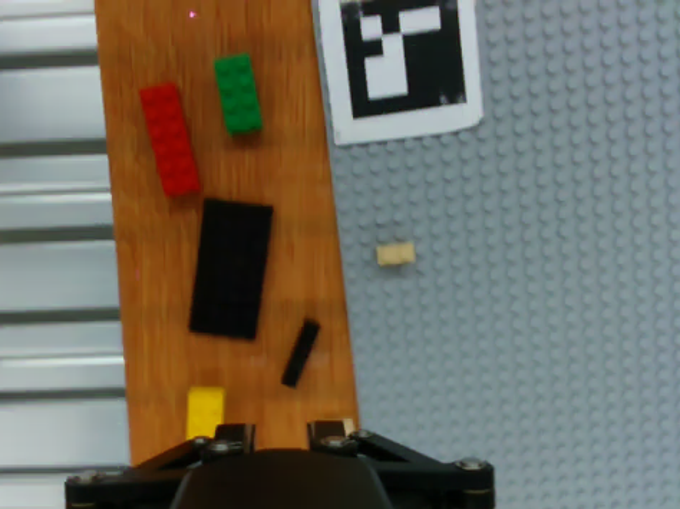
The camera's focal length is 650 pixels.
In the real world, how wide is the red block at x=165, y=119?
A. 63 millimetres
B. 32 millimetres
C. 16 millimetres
C.
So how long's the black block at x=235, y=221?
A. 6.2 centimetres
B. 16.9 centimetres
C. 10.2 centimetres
A.
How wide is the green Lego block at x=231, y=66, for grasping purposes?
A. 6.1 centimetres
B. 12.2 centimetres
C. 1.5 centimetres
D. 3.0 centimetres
C.
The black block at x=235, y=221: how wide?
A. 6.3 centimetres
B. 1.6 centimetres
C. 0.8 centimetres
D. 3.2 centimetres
D.
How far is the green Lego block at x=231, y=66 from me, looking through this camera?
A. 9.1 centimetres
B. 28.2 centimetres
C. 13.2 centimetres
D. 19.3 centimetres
B.
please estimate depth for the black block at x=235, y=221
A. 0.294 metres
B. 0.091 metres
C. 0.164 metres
A.
